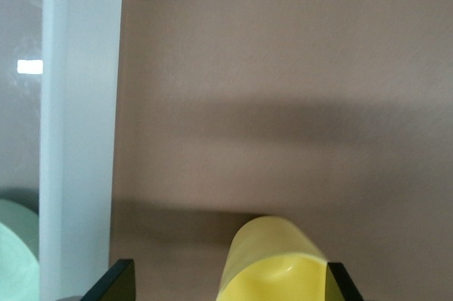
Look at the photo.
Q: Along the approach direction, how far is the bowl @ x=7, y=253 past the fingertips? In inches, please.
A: roughly 2.8 inches
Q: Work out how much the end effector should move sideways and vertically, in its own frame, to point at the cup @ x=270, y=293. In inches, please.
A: 1.0 inches right / 1.9 inches down
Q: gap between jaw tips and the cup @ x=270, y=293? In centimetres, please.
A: roughly 9.3 centimetres
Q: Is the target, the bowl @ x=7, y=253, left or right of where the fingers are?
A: left
